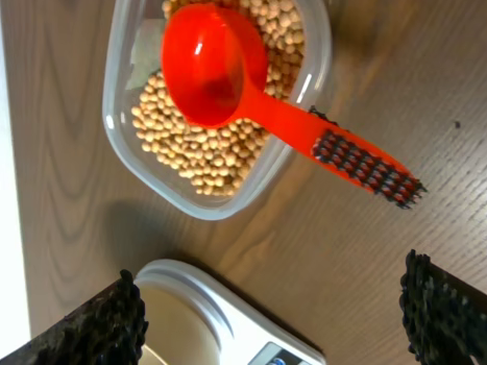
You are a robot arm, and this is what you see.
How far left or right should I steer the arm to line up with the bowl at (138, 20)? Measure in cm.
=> 7.1 to the left
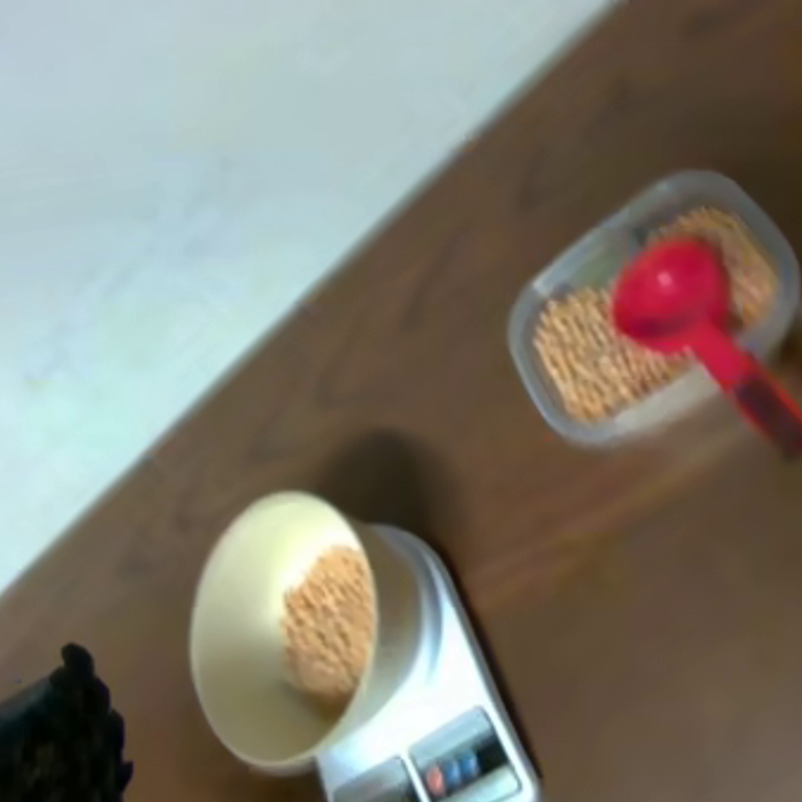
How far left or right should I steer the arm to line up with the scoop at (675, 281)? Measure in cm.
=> 11.3 to the right
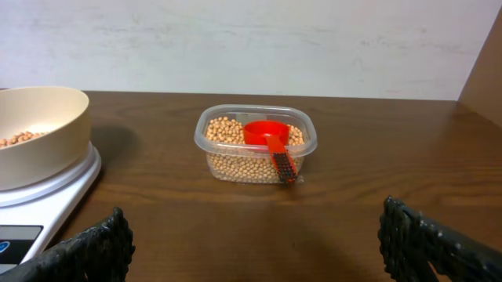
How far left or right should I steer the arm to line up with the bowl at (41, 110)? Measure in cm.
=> 29.5 to the left
